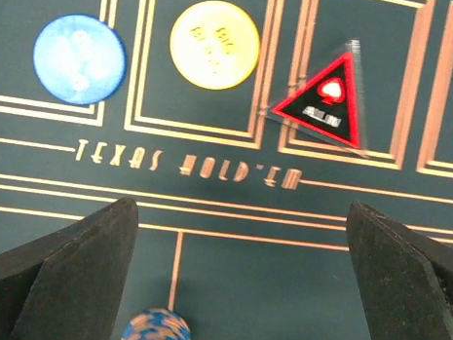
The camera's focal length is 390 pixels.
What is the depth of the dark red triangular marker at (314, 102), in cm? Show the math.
Real span ~ 4.7 cm
Edges: (277, 105), (356, 99)
Span in the image = sqrt((356 - 277)**2 + (105 - 99)**2) = 79 px
Depth = focal length * real span / span in the image = 390 * 4.7 / 79 = 23.2 cm
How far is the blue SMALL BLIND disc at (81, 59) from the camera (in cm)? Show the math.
Real span ~ 4.9 cm
Edges: (33, 59), (125, 59)
Span in the image = 125 - 33 = 92 px
Depth = focal length * real span / span in the image = 390 * 4.9 / 92 = 20.8 cm
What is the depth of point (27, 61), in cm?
20.9
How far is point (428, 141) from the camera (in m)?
0.243
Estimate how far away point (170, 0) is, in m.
0.213
